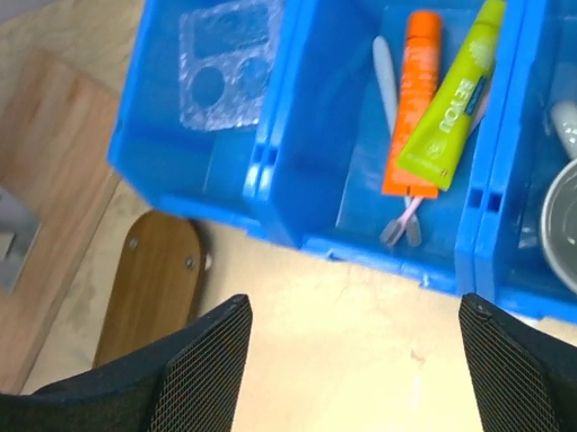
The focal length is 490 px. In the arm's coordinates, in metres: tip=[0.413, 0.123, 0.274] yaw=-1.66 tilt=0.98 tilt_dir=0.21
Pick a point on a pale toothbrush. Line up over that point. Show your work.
Pale toothbrush: pixel (386, 81)
Going straight down, the gripper lands at: (490, 277)
Offset right in the picture ≈ -0.075 m
Offset up in the picture ≈ 0.164 m
Picture right, in the arm's axes = (cos(yaw), sin(yaw)) = (cos(-1.66), sin(-1.66)) = (-0.089, -0.996)
Picture up, in the arm's axes = (-sin(yaw), cos(yaw)) = (0.996, -0.089)
Move = offset right × picture right + offset up × picture up = -0.075 × (-0.089, -0.996) + 0.164 × (0.996, -0.089) = (0.170, 0.060) m
Goal = tip + move = (0.413, 0.123) + (0.170, 0.060) = (0.583, 0.183) m
Distance to move = √(0.170² + 0.060²) = 0.180 m
Lined up before the move (within 0.02 m)? 0.180 ≥ 0.02, so no
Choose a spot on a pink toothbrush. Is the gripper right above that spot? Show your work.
Pink toothbrush: pixel (399, 227)
Going straight down, the gripper lands at: (490, 277)
Offset right in the picture ≈ -0.068 m
Offset up in the picture ≈ 0.039 m
Picture right, in the arm's axes = (cos(yaw), sin(yaw)) = (cos(-1.66), sin(-1.66)) = (-0.089, -0.996)
Picture up, in the arm's axes = (-sin(yaw), cos(yaw)) = (0.996, -0.089)
Move = offset right × picture right + offset up × picture up = -0.068 × (-0.089, -0.996) + 0.039 × (0.996, -0.089) = (0.045, 0.064) m
Goal = tip + move = (0.413, 0.123) + (0.045, 0.064) = (0.458, 0.187) m
Distance to move = √(0.045² + 0.064²) = 0.078 m
Lined up (within 0.02 m)? 0.078 ≥ 0.02, so no
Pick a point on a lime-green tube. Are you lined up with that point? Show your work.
Lime-green tube: pixel (453, 105)
Going straight down, the gripper lands at: (490, 277)
Offset right in the picture ≈ -0.014 m
Offset up in the picture ≈ 0.127 m
Picture right, in the arm's axes = (cos(yaw), sin(yaw)) = (cos(-1.66), sin(-1.66)) = (-0.089, -0.996)
Picture up, in the arm's axes = (-sin(yaw), cos(yaw)) = (0.996, -0.089)
Move = offset right × picture right + offset up × picture up = -0.014 × (-0.089, -0.996) + 0.127 × (0.996, -0.089) = (0.128, 0.003) m
Goal = tip + move = (0.413, 0.123) + (0.128, 0.003) = (0.541, 0.126) m
Distance to move = √(0.128² + 0.003²) = 0.128 m
Lined up (within 0.02 m)? 0.128 ≥ 0.02, so no
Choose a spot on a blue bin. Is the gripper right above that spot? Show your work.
Blue bin: pixel (515, 96)
Going straight down, the gripper lands at: (490, 277)
Offset right in the picture ≈ 0.037 m
Offset up in the picture ≈ 0.104 m
Picture right, in the arm's axes = (cos(yaw), sin(yaw)) = (cos(-1.66), sin(-1.66)) = (-0.089, -0.996)
Picture up, in the arm's axes = (-sin(yaw), cos(yaw)) = (0.996, -0.089)
Move = offset right × picture right + offset up × picture up = 0.037 × (-0.089, -0.996) + 0.104 × (0.996, -0.089) = (0.100, -0.046) m
Goal = tip + move = (0.413, 0.123) + (0.100, -0.046) = (0.513, 0.077) m
Distance to move = √(0.100² + (-0.046)²) = 0.110 m
Lined up (within 0.02 m)? 0.110 ≥ 0.02, so no
